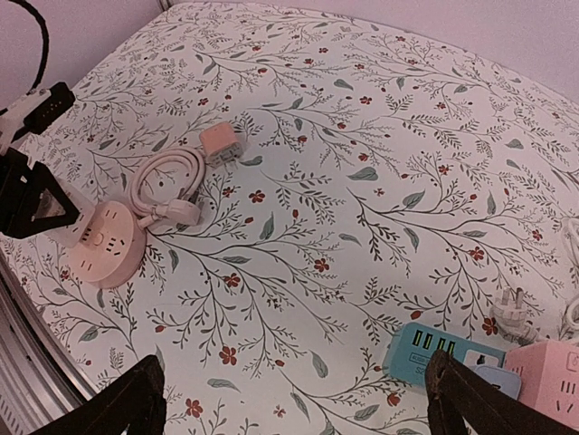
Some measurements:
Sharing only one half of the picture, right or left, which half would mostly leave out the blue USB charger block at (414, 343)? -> left
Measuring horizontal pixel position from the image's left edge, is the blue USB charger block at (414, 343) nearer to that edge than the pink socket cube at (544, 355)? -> yes
